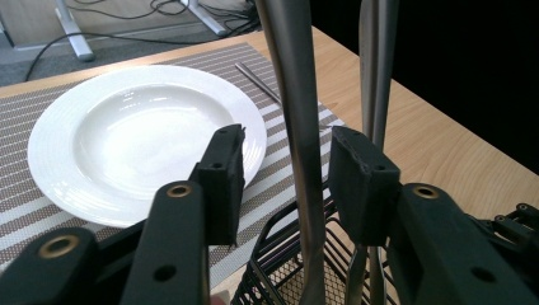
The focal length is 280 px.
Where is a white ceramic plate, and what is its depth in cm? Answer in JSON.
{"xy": [127, 136], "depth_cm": 28.9}
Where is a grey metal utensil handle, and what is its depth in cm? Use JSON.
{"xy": [299, 120], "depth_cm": 7.3}
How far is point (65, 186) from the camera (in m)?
0.216
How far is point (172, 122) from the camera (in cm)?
31.2
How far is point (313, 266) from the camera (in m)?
0.095
